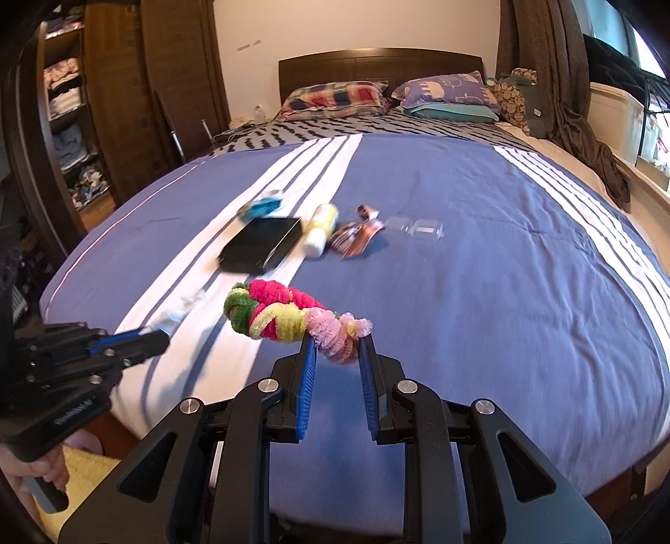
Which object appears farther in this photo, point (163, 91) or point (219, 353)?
point (163, 91)

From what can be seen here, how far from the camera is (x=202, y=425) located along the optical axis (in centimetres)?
6.1

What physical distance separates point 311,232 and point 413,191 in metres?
0.205

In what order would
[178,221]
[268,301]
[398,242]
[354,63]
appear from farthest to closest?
[354,63]
[178,221]
[398,242]
[268,301]

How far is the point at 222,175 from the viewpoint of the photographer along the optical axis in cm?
61.8

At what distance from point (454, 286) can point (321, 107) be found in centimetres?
148.1

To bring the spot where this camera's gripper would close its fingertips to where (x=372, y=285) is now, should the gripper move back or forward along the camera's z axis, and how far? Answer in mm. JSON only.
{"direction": "forward", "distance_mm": 97}

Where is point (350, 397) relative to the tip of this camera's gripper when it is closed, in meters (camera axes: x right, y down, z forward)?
(0.009, 0.042, 0.024)

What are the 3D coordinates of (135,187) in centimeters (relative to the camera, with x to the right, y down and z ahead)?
(-120.7, -53.5, 115.5)

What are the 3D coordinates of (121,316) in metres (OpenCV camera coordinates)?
(-0.264, 0.051, 0.237)

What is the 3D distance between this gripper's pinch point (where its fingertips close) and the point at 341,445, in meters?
0.067

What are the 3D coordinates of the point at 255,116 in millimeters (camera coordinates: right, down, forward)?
(-649, -1300, 1760)

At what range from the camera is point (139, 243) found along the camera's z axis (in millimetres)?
385

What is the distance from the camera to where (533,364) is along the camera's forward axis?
0.471ft

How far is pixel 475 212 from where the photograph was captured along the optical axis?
0.322m

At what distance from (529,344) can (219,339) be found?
254 millimetres

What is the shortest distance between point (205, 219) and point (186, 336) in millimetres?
272

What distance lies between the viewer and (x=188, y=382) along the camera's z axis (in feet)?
0.550

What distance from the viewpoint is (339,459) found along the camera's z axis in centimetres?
12.8

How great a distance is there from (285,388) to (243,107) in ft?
7.592

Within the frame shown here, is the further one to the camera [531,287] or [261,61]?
[261,61]

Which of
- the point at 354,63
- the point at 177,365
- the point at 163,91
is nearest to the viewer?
the point at 177,365

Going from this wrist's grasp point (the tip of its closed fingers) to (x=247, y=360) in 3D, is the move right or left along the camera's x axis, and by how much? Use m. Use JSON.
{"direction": "left", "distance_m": 0.067}

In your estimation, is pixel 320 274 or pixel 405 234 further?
pixel 405 234

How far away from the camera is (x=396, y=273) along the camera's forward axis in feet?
0.765

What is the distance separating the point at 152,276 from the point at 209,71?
85.30 inches

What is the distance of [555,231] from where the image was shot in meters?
0.285
